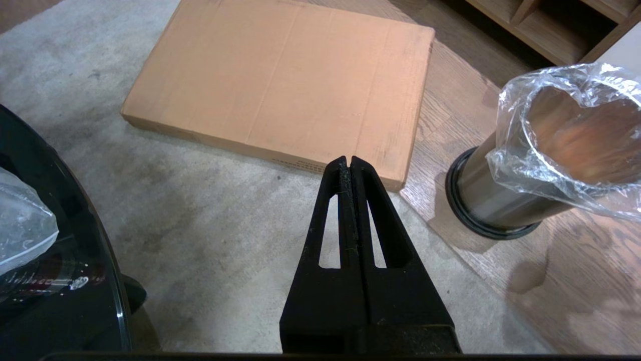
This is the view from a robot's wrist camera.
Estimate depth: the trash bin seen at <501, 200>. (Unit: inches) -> 24.7
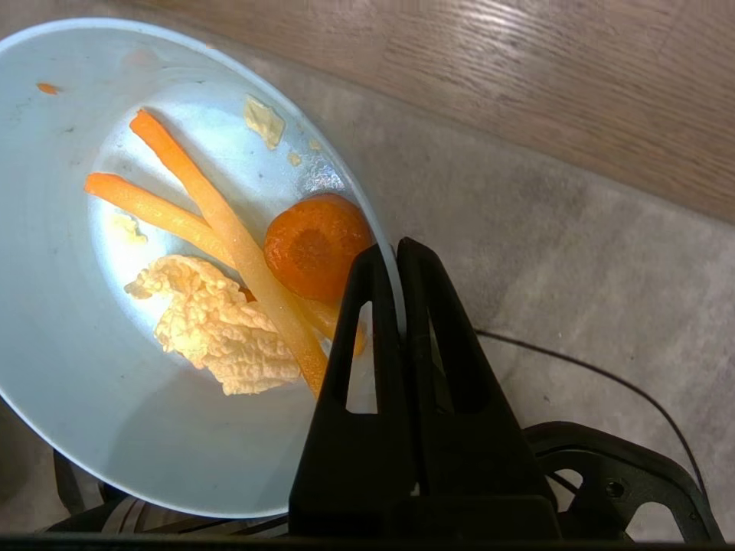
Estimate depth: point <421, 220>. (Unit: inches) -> 26.9
